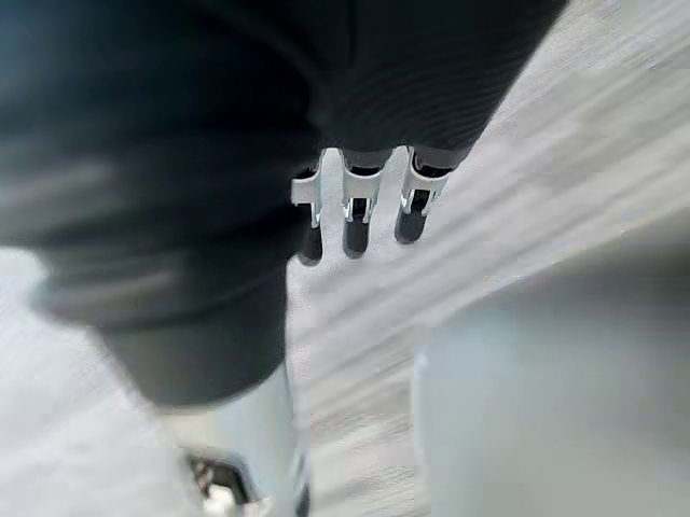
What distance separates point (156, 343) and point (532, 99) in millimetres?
703

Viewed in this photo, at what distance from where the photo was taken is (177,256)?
0.05 metres

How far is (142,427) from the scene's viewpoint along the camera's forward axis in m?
0.88

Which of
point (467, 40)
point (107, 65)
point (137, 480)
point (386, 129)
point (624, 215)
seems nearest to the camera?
point (107, 65)

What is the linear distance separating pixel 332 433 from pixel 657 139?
2.448 feet

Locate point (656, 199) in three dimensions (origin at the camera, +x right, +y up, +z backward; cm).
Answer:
(48.2, 10.9, -48.3)

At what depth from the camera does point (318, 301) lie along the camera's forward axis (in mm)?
701

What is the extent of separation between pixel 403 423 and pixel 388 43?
0.64 metres

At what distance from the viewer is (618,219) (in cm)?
50.1

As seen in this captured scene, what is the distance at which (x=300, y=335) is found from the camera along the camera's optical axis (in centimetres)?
71.1

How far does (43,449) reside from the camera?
3.448ft

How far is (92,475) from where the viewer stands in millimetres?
940

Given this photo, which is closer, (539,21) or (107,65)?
(107,65)

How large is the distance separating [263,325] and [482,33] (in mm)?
71

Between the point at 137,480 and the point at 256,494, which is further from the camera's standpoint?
the point at 137,480

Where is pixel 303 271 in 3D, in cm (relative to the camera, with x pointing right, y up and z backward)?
(-7.3, -0.1, -72.4)

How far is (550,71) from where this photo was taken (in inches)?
21.93

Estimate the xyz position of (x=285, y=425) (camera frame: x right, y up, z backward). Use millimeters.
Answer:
(-13, -38, -80)

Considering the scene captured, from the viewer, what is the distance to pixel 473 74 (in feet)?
0.23

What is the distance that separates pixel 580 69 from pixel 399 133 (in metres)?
0.67

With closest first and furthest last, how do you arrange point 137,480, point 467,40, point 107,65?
1. point 107,65
2. point 467,40
3. point 137,480

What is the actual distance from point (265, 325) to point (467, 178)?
0.62m

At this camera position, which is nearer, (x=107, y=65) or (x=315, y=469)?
(x=107, y=65)
